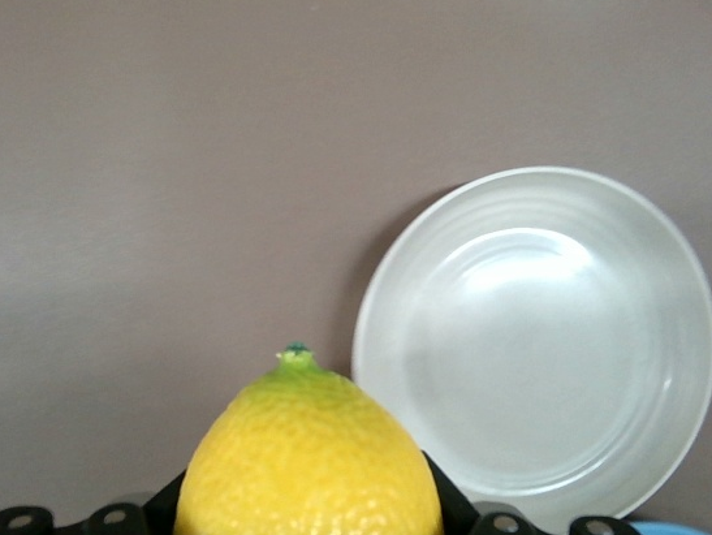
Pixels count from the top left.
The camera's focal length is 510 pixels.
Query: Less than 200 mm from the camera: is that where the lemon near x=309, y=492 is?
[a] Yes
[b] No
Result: a
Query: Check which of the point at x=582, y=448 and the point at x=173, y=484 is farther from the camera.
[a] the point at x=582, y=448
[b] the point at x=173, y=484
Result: a
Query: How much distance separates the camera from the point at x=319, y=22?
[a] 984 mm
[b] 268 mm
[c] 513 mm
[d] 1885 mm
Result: b
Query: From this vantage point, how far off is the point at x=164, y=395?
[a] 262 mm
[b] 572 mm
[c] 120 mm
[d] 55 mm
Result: a
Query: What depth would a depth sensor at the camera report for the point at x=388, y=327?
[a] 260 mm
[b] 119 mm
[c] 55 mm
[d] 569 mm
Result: a
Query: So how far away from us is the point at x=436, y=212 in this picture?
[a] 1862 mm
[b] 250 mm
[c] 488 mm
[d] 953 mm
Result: b
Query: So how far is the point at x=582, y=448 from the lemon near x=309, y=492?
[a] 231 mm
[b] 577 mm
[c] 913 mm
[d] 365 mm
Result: a
